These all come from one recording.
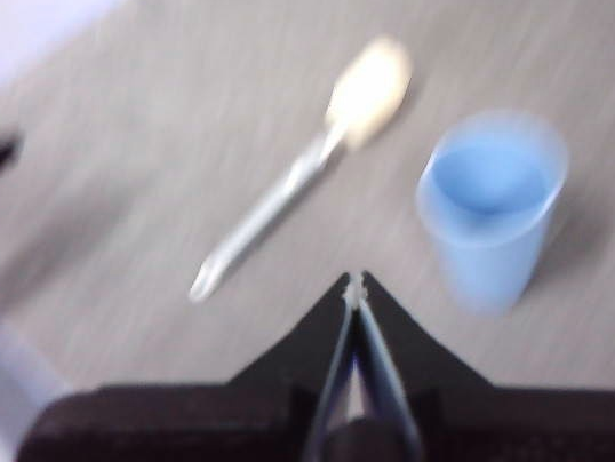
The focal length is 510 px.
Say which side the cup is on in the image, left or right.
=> right
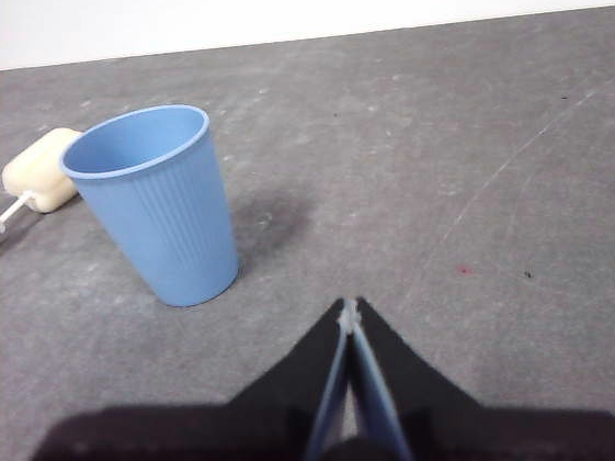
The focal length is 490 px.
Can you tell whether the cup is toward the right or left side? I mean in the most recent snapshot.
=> left
